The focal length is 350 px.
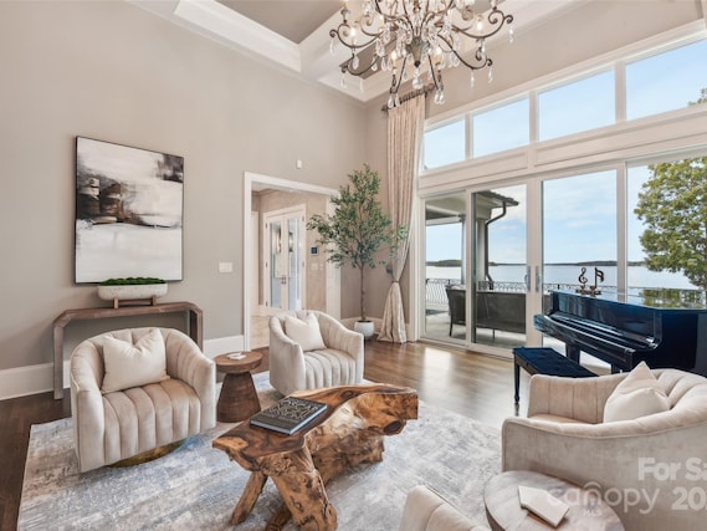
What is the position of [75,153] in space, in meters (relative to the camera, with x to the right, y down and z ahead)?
(-2.78, -1.12, 3.66)

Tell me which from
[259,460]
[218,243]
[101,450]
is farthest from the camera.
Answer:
[218,243]

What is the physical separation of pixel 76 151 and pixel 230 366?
280cm

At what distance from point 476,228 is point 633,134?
1991 millimetres

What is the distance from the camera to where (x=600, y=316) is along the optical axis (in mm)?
2481

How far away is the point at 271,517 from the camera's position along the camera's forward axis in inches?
66.9

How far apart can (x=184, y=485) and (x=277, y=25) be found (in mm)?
5089

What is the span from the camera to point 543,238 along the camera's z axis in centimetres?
421

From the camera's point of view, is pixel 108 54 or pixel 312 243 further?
pixel 312 243

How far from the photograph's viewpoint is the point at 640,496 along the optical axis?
1.12 m

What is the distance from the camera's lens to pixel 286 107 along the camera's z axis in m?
5.26

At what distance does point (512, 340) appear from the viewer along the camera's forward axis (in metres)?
4.57

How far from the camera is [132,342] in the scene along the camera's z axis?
2641 mm

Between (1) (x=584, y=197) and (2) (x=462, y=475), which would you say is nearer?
(2) (x=462, y=475)

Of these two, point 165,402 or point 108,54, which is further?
point 108,54

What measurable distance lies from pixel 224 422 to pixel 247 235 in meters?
2.68

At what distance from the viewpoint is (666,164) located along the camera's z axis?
3.39 meters

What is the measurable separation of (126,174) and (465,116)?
4.37 metres

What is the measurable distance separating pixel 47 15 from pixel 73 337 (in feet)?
10.3

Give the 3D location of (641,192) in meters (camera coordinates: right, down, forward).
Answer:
(3.01, -0.76, 3.53)

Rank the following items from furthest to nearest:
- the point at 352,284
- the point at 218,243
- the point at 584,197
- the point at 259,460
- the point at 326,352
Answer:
1. the point at 352,284
2. the point at 218,243
3. the point at 584,197
4. the point at 326,352
5. the point at 259,460

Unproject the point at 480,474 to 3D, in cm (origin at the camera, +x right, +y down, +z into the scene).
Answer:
(74, 122, 201)

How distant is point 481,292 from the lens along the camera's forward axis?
16.1 feet
